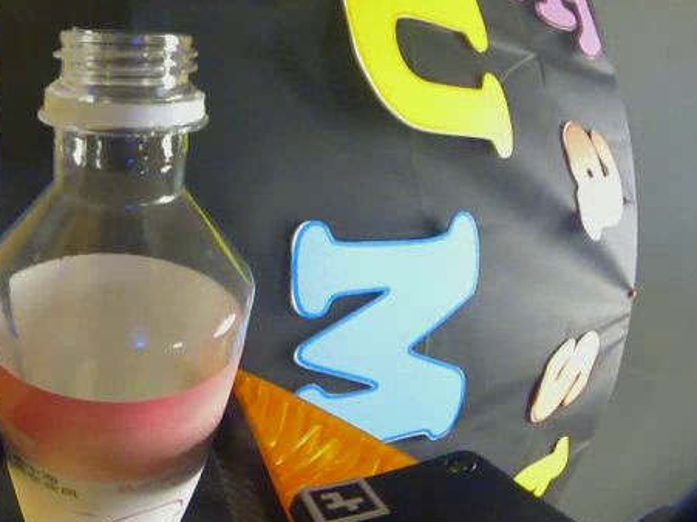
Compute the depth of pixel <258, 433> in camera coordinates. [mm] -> Approximately 110 millimeters
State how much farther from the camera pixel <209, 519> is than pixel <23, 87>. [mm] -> Approximately 131 millimeters
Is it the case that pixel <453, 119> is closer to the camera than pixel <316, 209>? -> No
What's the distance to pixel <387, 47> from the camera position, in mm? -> Approximately 633 millimeters
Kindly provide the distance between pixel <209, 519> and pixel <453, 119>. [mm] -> Approximately 679 millimeters
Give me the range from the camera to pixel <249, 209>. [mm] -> Approximately 537 millimeters
